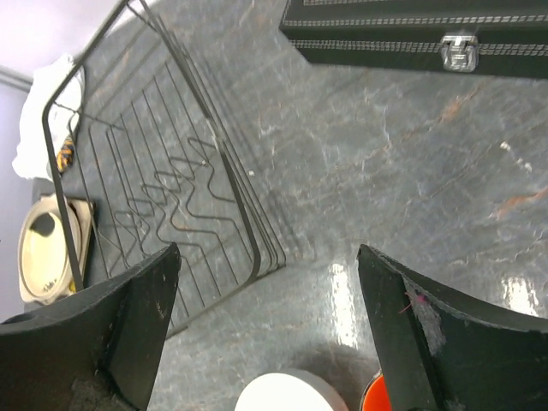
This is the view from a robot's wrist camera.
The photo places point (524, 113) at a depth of 281 mm.
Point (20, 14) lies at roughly 627 mm from the camera.
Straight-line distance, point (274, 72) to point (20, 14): 554 mm.
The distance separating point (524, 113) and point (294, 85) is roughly 237 mm.
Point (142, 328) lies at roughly 106 mm from the camera.
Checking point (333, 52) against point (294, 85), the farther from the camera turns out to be point (294, 85).
